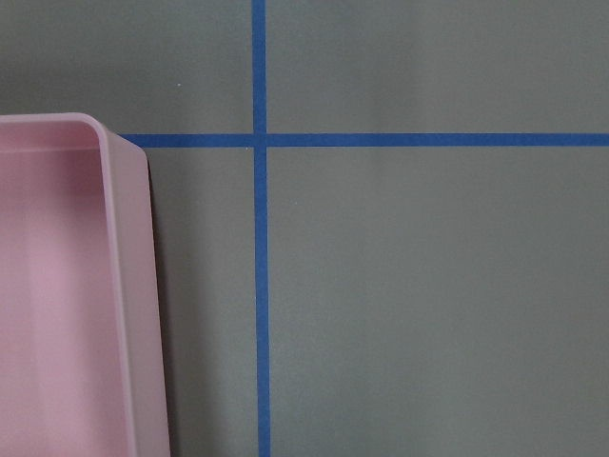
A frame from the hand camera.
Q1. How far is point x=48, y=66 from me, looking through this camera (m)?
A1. Roughly 0.324 m.

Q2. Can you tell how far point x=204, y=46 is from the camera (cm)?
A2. Depth: 32.9 cm.

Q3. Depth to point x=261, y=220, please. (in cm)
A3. That's 34.6 cm.

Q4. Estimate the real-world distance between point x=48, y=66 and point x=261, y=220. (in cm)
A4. I get 19.4 cm.

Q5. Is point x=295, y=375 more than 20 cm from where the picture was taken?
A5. Yep.

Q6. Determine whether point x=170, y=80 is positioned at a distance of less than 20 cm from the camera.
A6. Nope.

